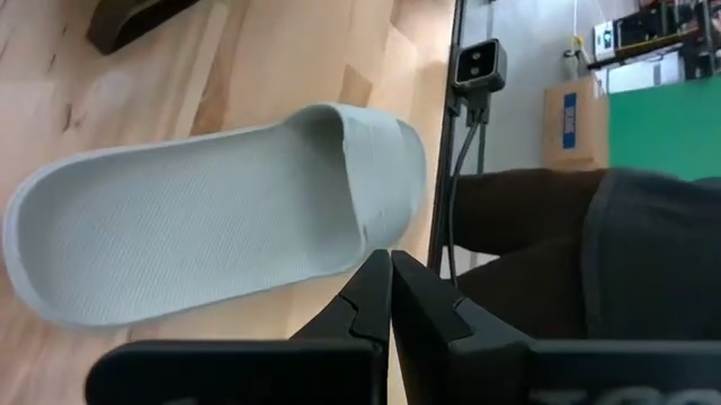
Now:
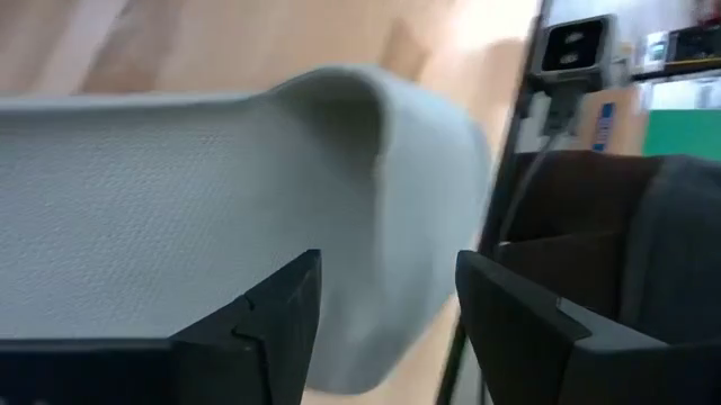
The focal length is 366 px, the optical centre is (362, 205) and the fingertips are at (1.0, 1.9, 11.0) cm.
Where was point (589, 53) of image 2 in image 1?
[488, 65]
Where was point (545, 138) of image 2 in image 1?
[471, 129]
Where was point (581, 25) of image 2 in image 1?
[478, 47]
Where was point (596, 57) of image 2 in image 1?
[493, 67]
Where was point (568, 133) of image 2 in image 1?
[482, 123]
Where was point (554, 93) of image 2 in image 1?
[469, 97]
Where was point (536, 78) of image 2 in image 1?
[455, 87]
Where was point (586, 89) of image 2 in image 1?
[489, 90]
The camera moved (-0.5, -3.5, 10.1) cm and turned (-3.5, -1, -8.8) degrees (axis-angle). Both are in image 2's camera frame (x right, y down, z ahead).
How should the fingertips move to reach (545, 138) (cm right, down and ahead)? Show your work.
Same point in image 1: (471, 129)
Lens distortion: small
Without the rotation = (471, 129) rotated by (3.5, 1, 8.8) degrees = (492, 123)
Shift in x = 492 − 545 = -53 px
Pixels from centre = 492 − 362 = 130 px
Depth = (focal length × move right − pixels from centre × move ahead) ÷ shift = (366 × (-0.5) − 130 × 10.1) ÷ (-53) = (-183 − 1313) ÷ (-53) = -1496 ÷ (-53) = 28.2 cm
Right of the camera ≈ 14.3 cm
Down from the camera ≈ -5.1 cm
From the fingertips = (right, down, depth) − fingertips = (14.3, -5.1, 28.2) − (1.0, 1.9, 11.0) = (13.3, -7.0, 17.2) cm
If I closed now, would that point be between the fingertips? no
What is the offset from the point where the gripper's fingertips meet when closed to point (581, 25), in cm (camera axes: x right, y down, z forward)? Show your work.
Same point in image 1: (478, 47)
Lens distortion: small
Without the rotation = (478, 47) rotated by (3.5, 1, 8.8) degrees = (514, 40)
Shift in x = 514 − 581 = -67 px
Pixels from centre = 514 − 362 = 152 px
Depth = (focal length × move right − pixels from centre × move ahead) ÷ shift = (366 × (-0.5) − 152 × 10.1) ÷ (-67) = (-183 − 1535.2) ÷ (-67) = -1718.2 ÷ (-67) = 25.6 cm
Right of the camera ≈ 15.5 cm
Down from the camera ≈ -12.8 cm
From the fingertips = (right, down, depth) − fingertips = (15.5, -12.8, 25.6) − (1.0, 1.9, 11.0) = (14.5, -14.7, 14.6) cm
If I closed now, would that point be between the fingertips? no
